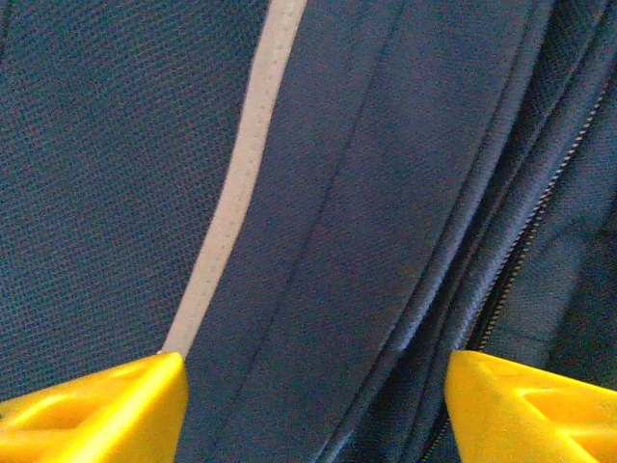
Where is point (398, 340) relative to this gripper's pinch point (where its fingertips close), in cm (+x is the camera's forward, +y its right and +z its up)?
(0.5, 2.2, 0.6)

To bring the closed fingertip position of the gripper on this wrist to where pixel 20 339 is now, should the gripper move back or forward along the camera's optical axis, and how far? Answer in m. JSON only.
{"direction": "forward", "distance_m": 0.027}

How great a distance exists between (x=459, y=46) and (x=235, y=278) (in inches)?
3.24

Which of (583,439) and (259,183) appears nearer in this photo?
(583,439)

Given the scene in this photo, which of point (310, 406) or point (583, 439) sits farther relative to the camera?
point (310, 406)

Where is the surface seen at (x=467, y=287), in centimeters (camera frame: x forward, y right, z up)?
(9.3, 3.9, -1.4)

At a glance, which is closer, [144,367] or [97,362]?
[144,367]

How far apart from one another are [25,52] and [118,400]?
0.10 meters

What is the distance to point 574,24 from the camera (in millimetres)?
83

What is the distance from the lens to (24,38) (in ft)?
0.35

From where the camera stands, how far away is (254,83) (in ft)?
0.33

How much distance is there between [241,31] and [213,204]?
47 millimetres

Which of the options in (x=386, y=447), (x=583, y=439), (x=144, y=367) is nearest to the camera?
(x=583, y=439)

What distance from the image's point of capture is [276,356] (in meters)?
0.11

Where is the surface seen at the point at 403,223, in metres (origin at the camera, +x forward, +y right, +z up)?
(0.096, 0.024, 0.002)

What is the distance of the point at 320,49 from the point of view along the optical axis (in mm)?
96

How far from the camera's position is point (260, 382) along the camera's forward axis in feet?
0.36

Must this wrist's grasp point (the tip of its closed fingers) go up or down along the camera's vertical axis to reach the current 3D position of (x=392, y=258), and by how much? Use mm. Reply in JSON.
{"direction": "up", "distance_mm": 28}

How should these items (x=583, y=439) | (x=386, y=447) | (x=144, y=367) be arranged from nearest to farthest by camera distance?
(x=583, y=439) → (x=144, y=367) → (x=386, y=447)

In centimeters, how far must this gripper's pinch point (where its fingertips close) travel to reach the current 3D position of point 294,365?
1.5

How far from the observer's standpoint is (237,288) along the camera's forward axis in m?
0.11

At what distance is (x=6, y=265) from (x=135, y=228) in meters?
0.04

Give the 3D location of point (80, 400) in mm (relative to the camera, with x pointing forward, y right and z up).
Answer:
(72, -44, -33)

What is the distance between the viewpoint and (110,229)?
116 millimetres

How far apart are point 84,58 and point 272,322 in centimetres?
9.2

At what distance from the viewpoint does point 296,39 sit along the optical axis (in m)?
0.10
